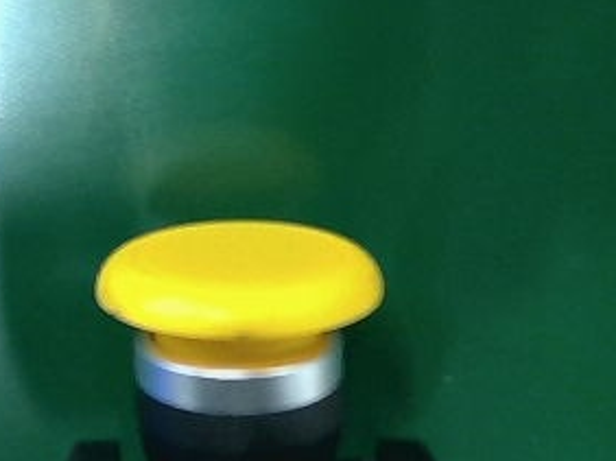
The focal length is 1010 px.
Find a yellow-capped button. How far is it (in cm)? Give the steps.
Position in the image: (226, 293)
Edge pixels: (97, 293), (381, 293)
Size in pixels = 381 - 97 = 284 px
Actual size ~ 4.2 cm
Depth = focal length * actual size / size in pixels = 1010 * 4.2 / 284 = 14.9 cm
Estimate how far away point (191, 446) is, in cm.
14.2
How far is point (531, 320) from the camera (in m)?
0.166
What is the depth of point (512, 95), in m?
0.159
